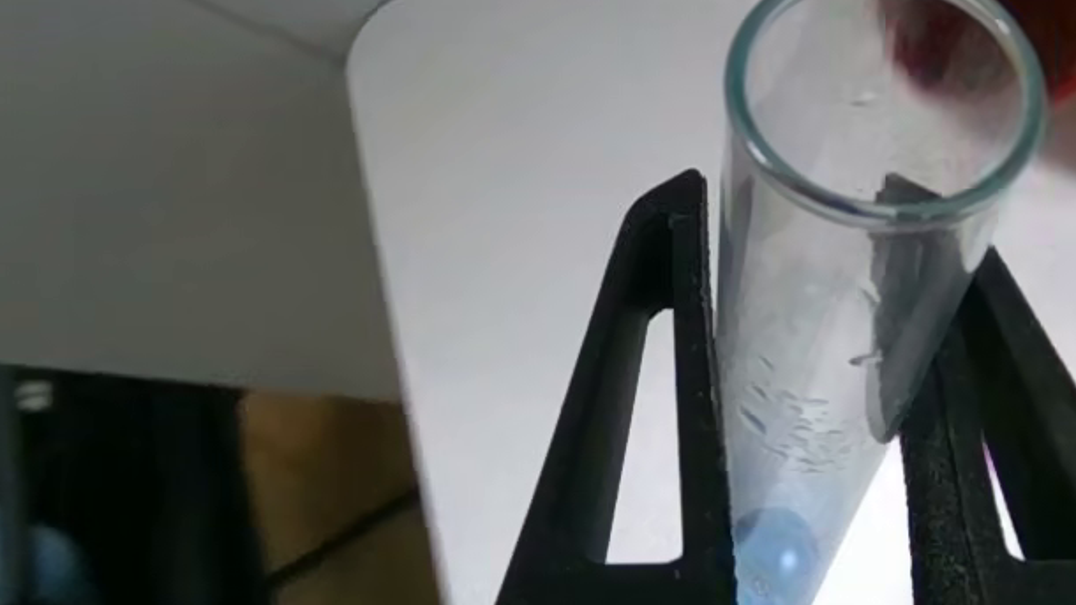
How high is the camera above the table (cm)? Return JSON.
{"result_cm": 37.3}
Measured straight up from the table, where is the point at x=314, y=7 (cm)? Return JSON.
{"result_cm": 2.4}
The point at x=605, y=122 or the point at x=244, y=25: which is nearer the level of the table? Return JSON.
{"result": "point at x=605, y=122"}
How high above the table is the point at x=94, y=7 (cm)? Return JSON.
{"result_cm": 10.4}
